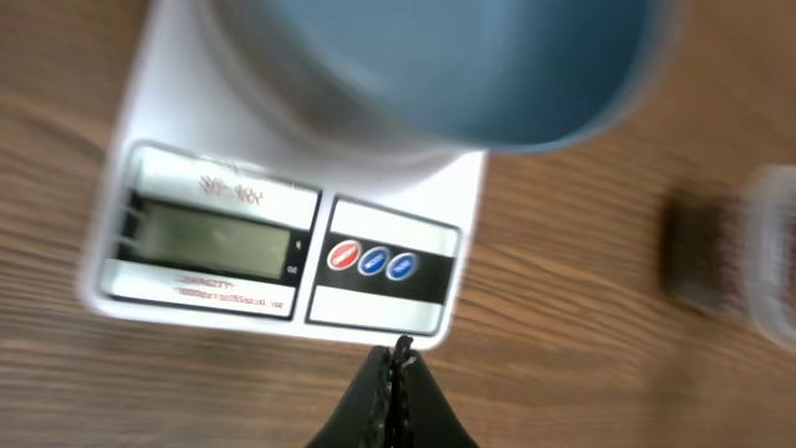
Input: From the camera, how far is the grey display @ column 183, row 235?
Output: 14.8 centimeters
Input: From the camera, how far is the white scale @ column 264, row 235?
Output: 16.1 centimeters
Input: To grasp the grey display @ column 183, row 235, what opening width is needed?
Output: 2.0 centimeters
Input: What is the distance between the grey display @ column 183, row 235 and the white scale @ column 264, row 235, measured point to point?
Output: 2.9 centimeters
